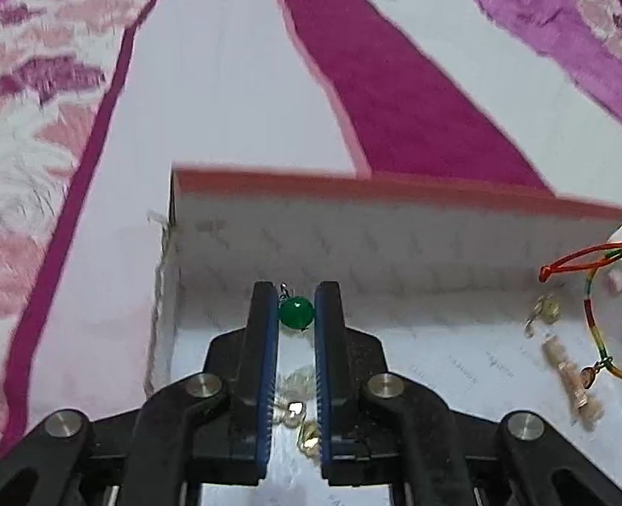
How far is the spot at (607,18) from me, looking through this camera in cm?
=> 95.9
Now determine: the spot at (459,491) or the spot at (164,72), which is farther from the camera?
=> spot at (164,72)
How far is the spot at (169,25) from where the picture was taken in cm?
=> 49.0
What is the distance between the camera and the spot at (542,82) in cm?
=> 56.0
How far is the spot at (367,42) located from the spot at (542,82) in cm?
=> 26.7
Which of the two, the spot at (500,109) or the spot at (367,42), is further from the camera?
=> spot at (367,42)
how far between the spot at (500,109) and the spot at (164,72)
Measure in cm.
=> 37.1
